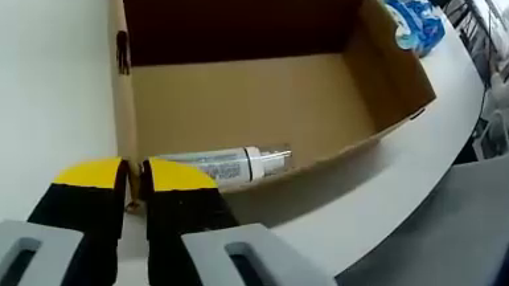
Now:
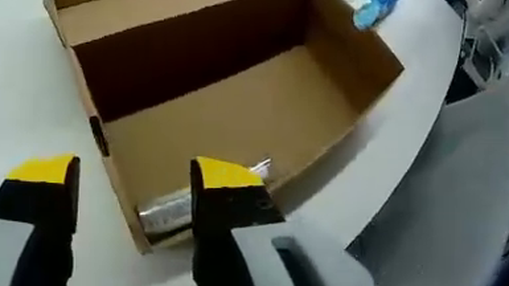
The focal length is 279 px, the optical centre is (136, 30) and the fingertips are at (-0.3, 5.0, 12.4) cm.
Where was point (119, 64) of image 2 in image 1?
[161, 2]
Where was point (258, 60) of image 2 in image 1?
[295, 53]
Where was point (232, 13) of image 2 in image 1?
out of view
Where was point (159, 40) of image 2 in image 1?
out of view
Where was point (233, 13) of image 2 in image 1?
out of view
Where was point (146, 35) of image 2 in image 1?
out of view
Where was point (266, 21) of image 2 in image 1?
[312, 13]
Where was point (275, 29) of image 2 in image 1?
[318, 28]
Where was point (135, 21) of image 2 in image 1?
out of view
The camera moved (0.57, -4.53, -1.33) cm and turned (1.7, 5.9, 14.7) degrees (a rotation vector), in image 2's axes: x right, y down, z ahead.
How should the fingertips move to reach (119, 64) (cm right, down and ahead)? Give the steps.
Same point in image 1: (161, 2)
Lens distortion: small
With the camera's turn undone = (161, 2) rotated by (-1.7, -5.9, -14.7) degrees = (126, 9)
Parallax in y = 9 − 64 = -55 px
Pixels from centre = 9 − 30 = -21 px
Depth = (focal length × move down − pixels from centre × move ahead) ÷ parallax = (279 × (-4.53) − (-21) × (-1.33)) ÷ (-55) = (-1263.87 − 27.93) ÷ (-55) = -1291.8 ÷ (-55) = 23.5 cm
Right of the camera = (x − centre x) × depth ÷ focal length = (119 − 136) × 23.5 ÷ 279 = -1.4 cm
Down from the camera = (y − centre y) × depth ÷ focal length = (64 − 30) × 23.5 ÷ 279 = 2.9 cm
Offset = (right, down, depth) − fingertips = (-1.4, 2.9, 23.5) − (-0.3, 5.0, 12.4) = (-1.1, -2.1, 11.1) cm
Would closing now pinch that exact spot? no
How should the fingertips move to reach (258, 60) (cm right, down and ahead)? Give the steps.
Same point in image 1: (295, 53)
Lens distortion: too large to triangulate
Depth by eye ≈ 30.7 cm
Right of the camera ≈ 14.4 cm
Down from the camera ≈ 3.5 cm
Offset = (right, down, depth) − fingertips = (14.4, 3.5, 30.7) − (-0.3, 5.0, 12.4) = (14.7, -1.5, 18.3) cm
Would closing now pinch that exact spot? no
